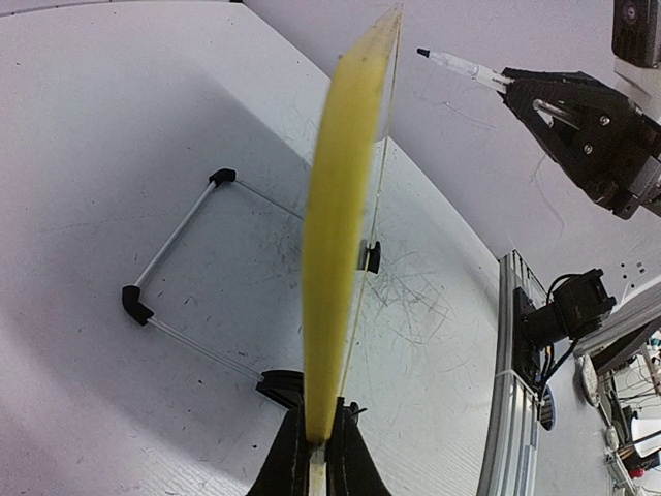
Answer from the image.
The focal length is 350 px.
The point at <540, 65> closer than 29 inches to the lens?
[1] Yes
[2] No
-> 1
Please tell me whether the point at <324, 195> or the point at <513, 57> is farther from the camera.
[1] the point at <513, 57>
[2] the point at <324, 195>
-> 1
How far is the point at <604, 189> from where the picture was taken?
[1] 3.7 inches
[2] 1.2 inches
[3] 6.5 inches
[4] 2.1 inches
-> 3
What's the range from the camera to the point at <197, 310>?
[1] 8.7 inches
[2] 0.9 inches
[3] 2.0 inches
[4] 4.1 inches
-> 1
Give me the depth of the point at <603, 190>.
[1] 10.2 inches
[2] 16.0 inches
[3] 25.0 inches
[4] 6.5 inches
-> 4
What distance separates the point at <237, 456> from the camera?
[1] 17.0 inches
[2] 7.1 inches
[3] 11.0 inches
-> 2
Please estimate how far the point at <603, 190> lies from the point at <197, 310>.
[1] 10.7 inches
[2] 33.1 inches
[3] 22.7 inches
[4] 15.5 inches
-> 1
